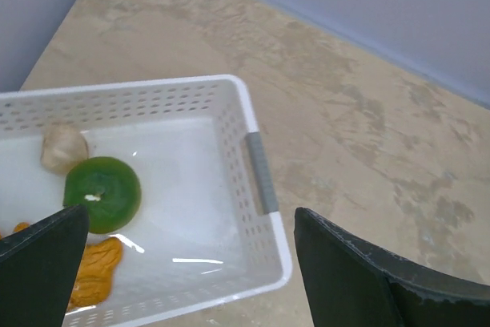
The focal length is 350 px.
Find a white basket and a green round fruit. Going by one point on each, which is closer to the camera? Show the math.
White basket: pixel (208, 258), depth ≈ 37.5 cm
Green round fruit: pixel (102, 180), depth ≈ 32.0 cm
Depths: 32.0 < 37.5
Answer: green round fruit
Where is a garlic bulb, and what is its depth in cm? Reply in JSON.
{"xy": [64, 144], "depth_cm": 33.3}
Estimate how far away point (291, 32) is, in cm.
49.7
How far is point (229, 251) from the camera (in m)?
0.382
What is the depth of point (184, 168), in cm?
39.8
